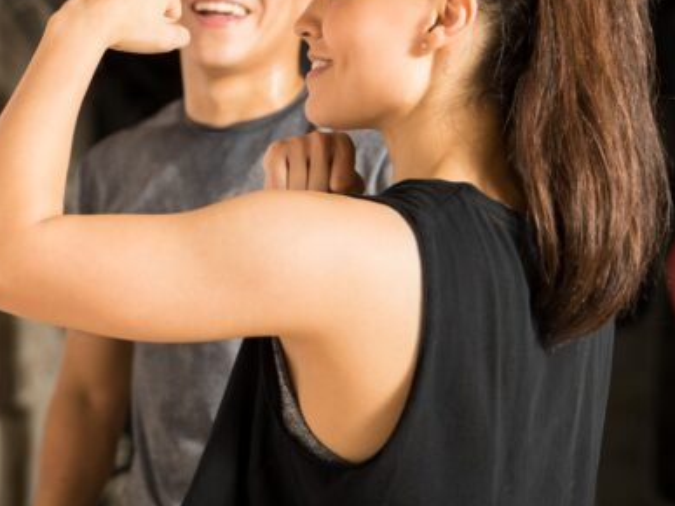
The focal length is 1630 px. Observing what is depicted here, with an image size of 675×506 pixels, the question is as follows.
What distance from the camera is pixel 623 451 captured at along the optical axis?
8482 mm

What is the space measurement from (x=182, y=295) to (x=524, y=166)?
0.98 feet

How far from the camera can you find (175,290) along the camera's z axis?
3.80 feet

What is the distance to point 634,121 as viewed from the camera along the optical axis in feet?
4.28

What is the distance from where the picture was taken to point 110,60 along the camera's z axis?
21.6ft

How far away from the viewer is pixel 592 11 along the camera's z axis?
1.30 meters

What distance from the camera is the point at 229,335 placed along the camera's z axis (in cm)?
116

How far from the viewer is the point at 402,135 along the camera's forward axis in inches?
53.5

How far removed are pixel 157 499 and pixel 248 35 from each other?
23.8 inches

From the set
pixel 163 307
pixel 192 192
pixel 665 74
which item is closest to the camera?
pixel 163 307

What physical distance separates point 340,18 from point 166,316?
1.04 ft

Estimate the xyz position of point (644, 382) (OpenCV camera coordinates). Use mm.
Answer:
(1508, 638, 8443)

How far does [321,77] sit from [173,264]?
0.89 feet

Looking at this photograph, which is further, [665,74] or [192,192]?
[665,74]

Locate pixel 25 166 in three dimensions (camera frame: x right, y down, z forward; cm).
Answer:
(-23, -6, 117)

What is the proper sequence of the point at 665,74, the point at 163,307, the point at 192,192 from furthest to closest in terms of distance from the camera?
the point at 665,74 > the point at 192,192 > the point at 163,307

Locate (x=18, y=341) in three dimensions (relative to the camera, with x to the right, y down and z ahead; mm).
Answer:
(-1033, 289, 5252)

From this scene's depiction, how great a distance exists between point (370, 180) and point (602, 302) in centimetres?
76

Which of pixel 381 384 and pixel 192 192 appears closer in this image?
pixel 381 384

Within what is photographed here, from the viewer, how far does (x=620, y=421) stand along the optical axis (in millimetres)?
8487

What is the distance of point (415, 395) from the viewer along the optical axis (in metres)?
1.20

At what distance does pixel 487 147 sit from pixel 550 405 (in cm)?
21
